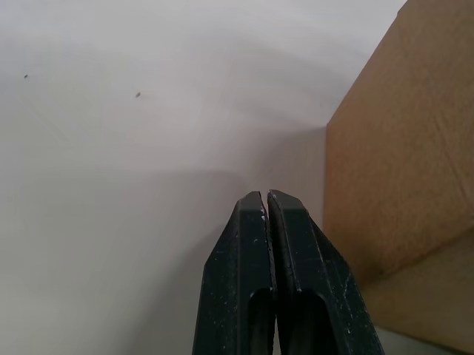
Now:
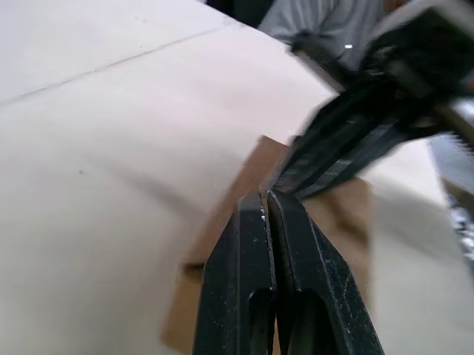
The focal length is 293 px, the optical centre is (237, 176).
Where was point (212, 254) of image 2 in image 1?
on the gripper
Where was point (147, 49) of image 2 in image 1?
out of view
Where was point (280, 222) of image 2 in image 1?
on the gripper
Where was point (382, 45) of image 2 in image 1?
moved
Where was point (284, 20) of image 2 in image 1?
out of view
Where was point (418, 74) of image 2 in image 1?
out of view
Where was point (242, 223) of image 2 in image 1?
on the gripper
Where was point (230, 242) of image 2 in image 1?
on the gripper
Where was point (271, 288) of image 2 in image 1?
on the gripper
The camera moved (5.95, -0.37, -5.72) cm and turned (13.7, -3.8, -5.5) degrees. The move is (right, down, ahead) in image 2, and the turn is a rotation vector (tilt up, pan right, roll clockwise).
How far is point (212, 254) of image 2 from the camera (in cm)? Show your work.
Same point in image 1: it moves with the camera, so can't triangulate
Depth by eye: about 6.5 cm
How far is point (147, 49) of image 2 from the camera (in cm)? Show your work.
Same point in image 1: out of view, so can't triangulate
Depth by eye: about 32.4 cm
